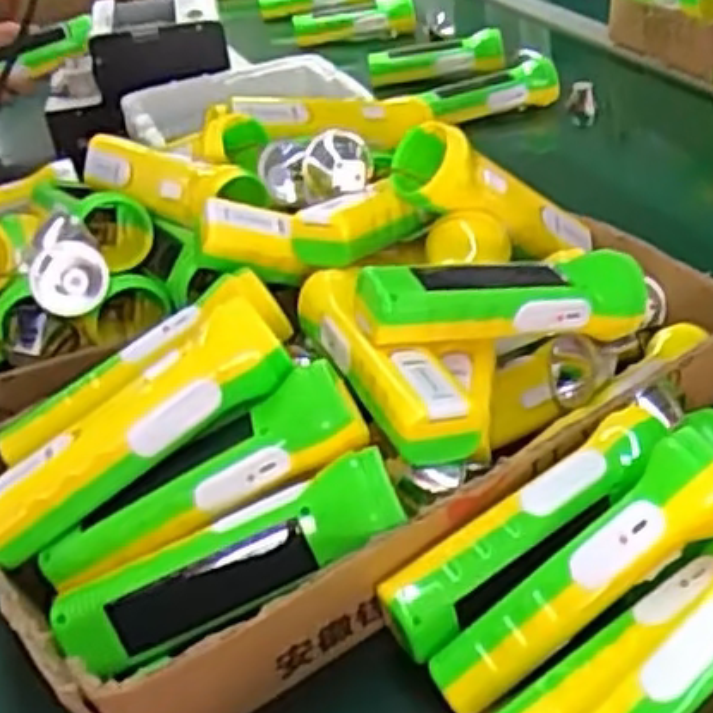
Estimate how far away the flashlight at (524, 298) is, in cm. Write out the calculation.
Endpoints: (356, 302), (656, 294)
True span ≈ 16.5 cm
Apparent span = sqrt((656 - 356)^2 + (302 - 294)^2) = 300 px
Focal length ≈ 1010 px
Depth = focal length * true span / apparent span = 1010 * 16.5 / 300 = 55.5 cm
